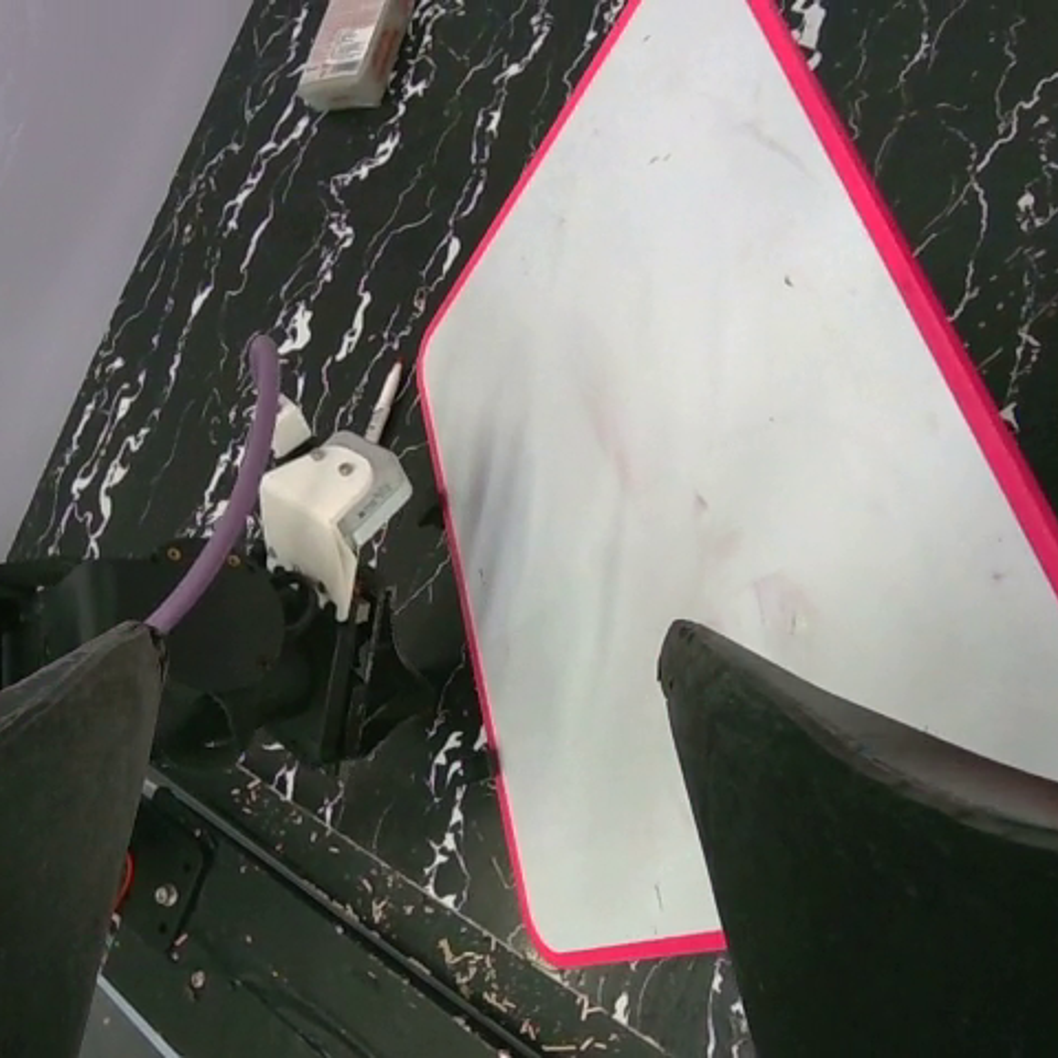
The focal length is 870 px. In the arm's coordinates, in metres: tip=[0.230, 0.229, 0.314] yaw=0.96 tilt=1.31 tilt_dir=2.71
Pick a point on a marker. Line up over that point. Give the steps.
Marker: pixel (395, 375)
Going straight down, the gripper lands at: (792, 791)
Gap right in the image: about -0.196 m
Gap up in the image: about 0.270 m
Image right, in the arm's axes = (cos(yaw), sin(yaw)) = (cos(0.96), sin(0.96)) = (0.574, 0.819)
Image up, in the arm's axes = (-sin(yaw), cos(yaw)) = (-0.819, 0.574)
Move = gap right * image right + gap up * image up = -0.196 * (0.574, 0.819) + 0.270 * (-0.819, 0.574) = (-0.334, -0.006) m
New position = tip + move = (0.230, 0.229) + (-0.334, -0.006) = (-0.104, 0.223) m
Length of the move = sqrt((-0.334)^2 + (-0.006)^2) = 0.334 m
Lined up already (within 0.02 m)? 0.334 >= 0.02, so no
